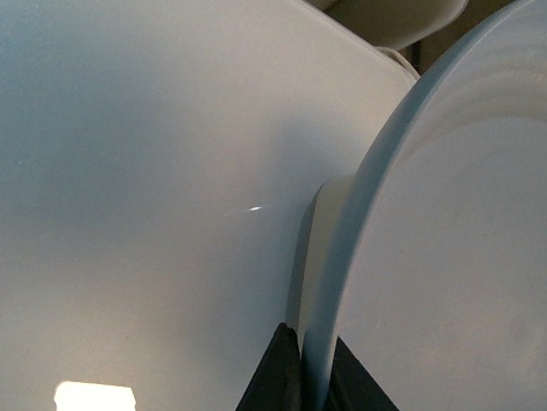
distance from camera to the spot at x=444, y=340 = 13.2 cm.
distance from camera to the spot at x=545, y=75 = 14.2 cm.
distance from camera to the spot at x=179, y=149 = 42.8 cm.
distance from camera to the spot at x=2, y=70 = 35.4 cm.
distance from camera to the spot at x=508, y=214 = 14.5 cm.
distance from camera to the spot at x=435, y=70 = 9.4 cm.
